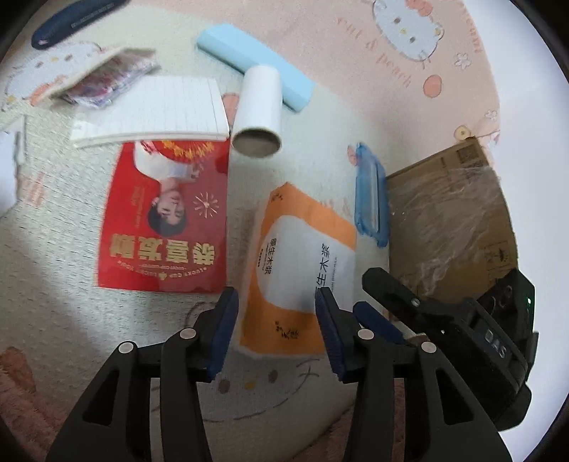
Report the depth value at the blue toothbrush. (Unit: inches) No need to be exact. can't see any blue toothbrush
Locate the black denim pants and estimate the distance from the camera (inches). no black denim pants in this image
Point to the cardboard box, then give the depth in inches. x=448, y=220, 9 inches
